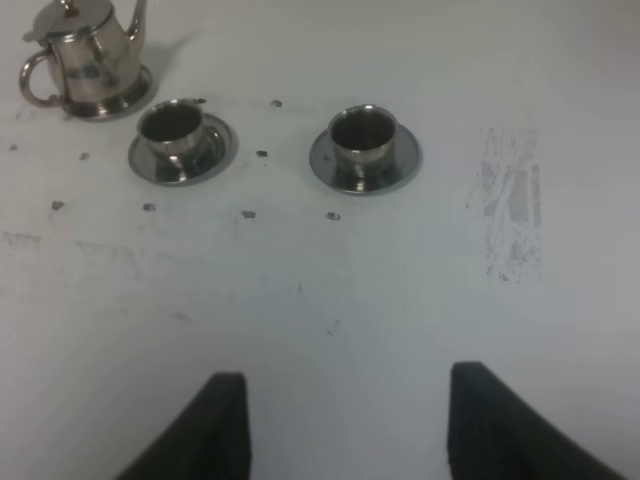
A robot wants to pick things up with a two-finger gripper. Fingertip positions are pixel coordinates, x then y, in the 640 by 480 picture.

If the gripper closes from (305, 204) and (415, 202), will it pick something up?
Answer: No

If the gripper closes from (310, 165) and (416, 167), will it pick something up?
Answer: Yes

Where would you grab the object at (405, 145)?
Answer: [[313, 156], [415, 155]]

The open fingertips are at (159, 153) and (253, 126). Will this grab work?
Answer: No

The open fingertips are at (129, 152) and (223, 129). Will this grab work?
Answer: Yes

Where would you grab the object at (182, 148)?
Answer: [[132, 164], [227, 134]]

